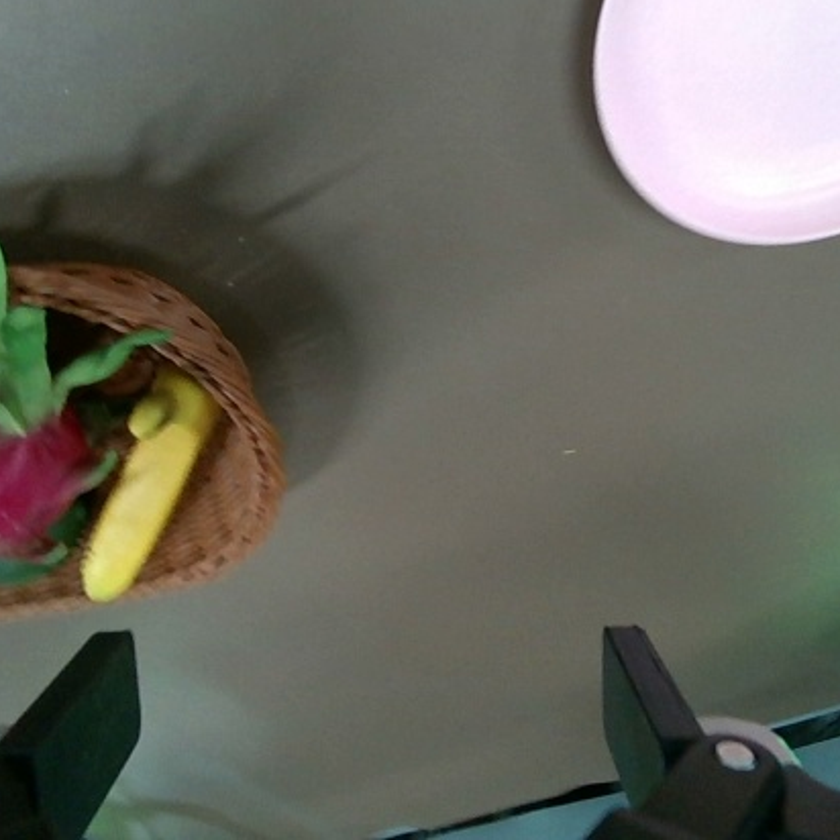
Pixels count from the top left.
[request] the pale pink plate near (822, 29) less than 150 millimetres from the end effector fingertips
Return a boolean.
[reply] false
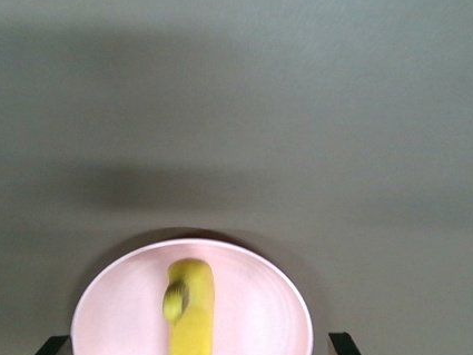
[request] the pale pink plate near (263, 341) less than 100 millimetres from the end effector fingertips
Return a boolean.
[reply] false
